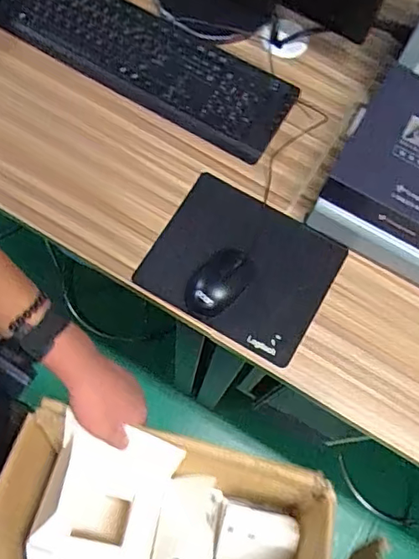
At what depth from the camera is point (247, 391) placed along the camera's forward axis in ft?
3.759

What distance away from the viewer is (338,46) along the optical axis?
0.892 meters

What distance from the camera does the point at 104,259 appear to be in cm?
73.9

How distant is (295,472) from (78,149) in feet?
1.756

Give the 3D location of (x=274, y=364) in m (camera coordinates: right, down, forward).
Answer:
(0.085, 0.111, 0.700)

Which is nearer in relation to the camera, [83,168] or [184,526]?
[184,526]

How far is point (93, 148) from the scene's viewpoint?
0.792 metres

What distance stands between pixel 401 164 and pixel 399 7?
431 mm

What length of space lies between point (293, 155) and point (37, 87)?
401 mm

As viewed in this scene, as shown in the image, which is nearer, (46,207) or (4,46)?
(46,207)

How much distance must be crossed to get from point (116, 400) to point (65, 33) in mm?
602

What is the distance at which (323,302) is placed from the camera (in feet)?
2.428

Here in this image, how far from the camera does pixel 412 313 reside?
745 mm

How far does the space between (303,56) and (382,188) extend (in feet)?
1.074

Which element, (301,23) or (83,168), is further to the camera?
(301,23)

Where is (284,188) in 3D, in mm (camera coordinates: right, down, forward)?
(109, -132, 794)

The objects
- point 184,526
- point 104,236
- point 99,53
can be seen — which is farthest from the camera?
point 99,53

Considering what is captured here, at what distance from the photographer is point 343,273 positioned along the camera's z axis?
2.475 feet

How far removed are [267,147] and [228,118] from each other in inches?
2.82

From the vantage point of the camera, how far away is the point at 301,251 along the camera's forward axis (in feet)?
2.519

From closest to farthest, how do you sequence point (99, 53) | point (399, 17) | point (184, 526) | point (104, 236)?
point (184, 526), point (104, 236), point (99, 53), point (399, 17)

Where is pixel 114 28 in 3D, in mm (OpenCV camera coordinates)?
(-146, -385, 848)

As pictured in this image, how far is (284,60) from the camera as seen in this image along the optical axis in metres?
0.875
